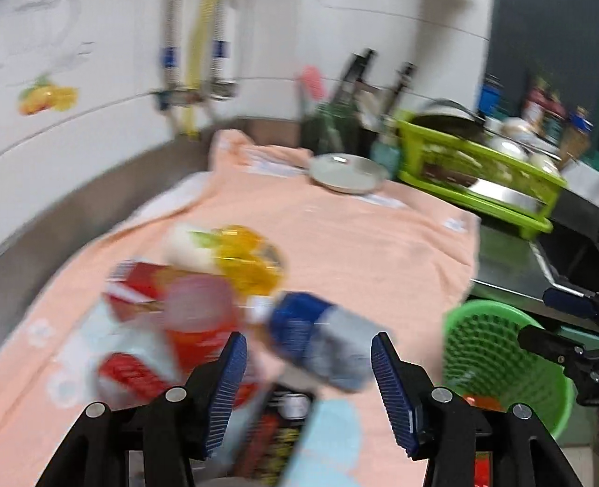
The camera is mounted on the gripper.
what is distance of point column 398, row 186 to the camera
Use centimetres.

59.7

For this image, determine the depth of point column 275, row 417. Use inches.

8.2

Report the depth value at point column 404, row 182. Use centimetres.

60.3

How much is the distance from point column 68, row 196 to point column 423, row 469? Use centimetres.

54.2

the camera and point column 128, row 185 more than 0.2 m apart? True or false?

True.

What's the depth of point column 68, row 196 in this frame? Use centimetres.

31.8

